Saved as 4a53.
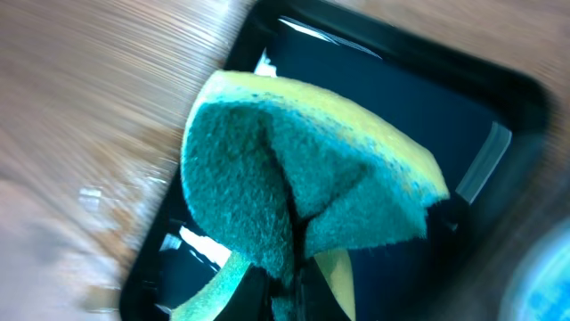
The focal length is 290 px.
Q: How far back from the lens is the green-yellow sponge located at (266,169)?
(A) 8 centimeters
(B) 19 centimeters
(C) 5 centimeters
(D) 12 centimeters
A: (A)
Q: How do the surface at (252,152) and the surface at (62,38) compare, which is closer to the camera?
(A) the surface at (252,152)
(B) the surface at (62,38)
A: (A)
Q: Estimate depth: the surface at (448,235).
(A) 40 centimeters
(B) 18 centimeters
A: (B)
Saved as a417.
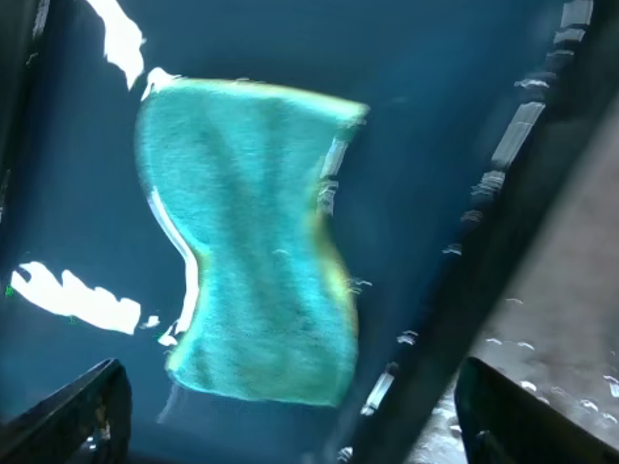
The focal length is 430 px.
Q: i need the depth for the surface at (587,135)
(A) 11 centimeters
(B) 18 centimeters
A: (B)
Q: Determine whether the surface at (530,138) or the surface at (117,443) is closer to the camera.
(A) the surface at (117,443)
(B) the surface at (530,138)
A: (A)
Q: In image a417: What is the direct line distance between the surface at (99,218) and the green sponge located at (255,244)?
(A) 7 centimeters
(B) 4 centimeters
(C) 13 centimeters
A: (A)
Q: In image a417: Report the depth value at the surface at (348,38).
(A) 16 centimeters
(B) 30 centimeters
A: (A)
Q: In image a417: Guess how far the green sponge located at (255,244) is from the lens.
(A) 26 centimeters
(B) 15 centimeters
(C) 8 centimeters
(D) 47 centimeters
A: (B)
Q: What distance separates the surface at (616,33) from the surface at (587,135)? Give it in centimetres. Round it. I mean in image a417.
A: 4 centimeters
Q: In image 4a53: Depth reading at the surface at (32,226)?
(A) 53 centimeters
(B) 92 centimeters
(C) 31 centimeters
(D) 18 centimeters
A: (C)
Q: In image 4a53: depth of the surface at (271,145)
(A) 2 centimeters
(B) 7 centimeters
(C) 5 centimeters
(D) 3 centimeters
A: (B)
